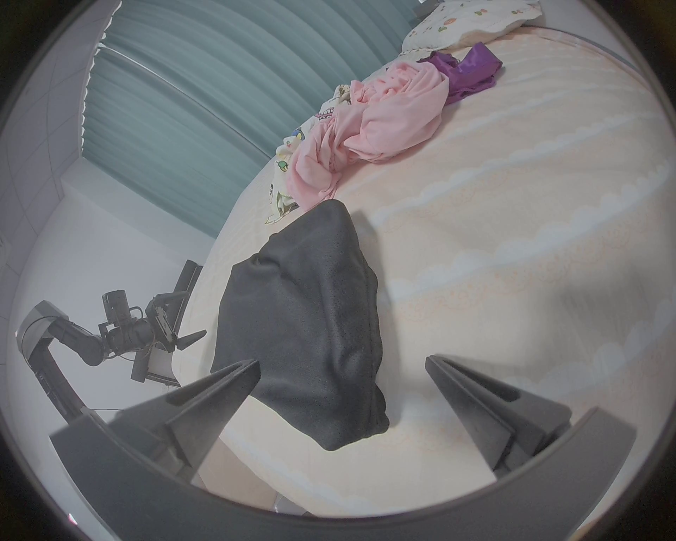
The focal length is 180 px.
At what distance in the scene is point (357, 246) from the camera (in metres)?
0.14

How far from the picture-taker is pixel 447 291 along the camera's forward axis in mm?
103

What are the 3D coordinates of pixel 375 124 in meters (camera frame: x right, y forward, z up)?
(0.041, 0.163, 0.159)

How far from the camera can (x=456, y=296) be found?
97 millimetres

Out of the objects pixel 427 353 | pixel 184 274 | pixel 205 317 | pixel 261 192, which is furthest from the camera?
pixel 184 274

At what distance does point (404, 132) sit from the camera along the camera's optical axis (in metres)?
0.16

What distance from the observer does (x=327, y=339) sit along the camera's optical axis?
0.12 metres

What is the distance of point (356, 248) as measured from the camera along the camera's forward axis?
5.53 inches

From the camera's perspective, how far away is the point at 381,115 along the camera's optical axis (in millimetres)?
156

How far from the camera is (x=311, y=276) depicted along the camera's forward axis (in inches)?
5.89

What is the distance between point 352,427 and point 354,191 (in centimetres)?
23.2

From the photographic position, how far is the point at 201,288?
723 mm

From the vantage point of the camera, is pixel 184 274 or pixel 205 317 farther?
pixel 184 274

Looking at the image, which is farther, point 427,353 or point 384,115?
point 384,115

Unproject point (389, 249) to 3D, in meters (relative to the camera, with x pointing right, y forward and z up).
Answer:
(0.043, 0.147, 0.017)

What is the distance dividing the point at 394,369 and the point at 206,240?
2.96 meters

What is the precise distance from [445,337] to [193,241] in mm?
2937

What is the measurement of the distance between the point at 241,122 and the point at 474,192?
1.81 metres

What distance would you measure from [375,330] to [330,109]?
373 millimetres

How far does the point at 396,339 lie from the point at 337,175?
0.24 metres

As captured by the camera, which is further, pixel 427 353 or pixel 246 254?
pixel 246 254

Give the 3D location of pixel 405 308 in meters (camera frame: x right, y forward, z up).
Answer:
(0.046, 0.117, -0.025)

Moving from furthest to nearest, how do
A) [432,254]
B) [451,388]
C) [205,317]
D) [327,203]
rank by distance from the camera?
[205,317] → [327,203] → [432,254] → [451,388]
